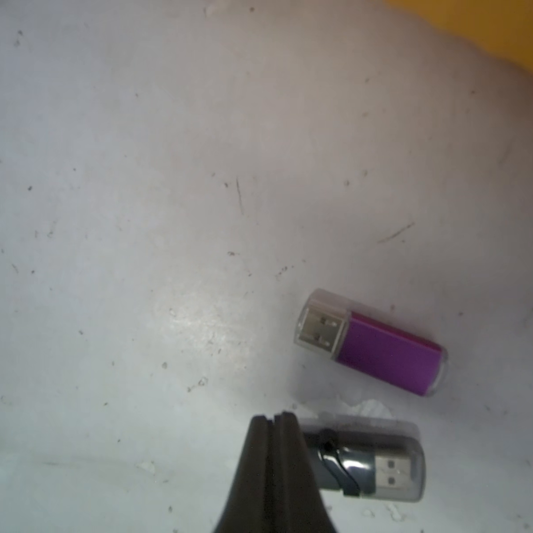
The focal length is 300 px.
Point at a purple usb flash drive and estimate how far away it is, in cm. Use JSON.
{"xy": [366, 345], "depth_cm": 10.1}
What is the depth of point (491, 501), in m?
0.108
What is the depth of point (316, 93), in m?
0.101
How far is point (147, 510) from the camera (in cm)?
13.4
